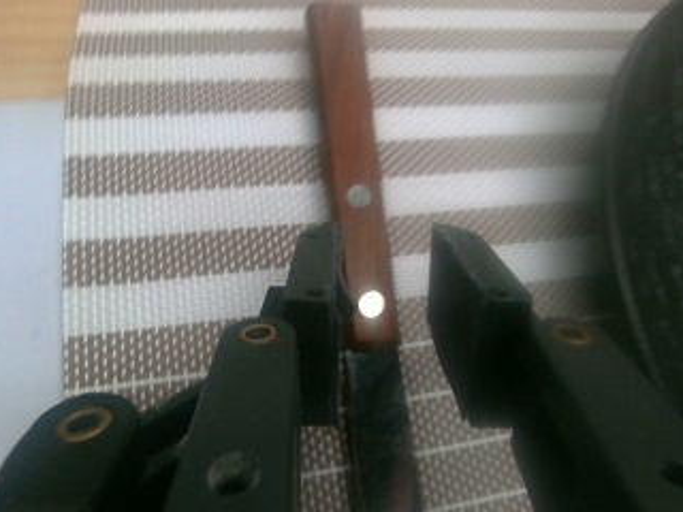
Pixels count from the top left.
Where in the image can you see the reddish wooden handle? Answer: (353,161)
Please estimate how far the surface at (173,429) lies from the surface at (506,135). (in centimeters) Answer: 12.3 cm
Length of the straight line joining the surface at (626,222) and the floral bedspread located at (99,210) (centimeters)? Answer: I can't find the floral bedspread in this picture.
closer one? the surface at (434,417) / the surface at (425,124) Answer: the surface at (434,417)
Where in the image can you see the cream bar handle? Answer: I don't see any cream bar handle in this image.
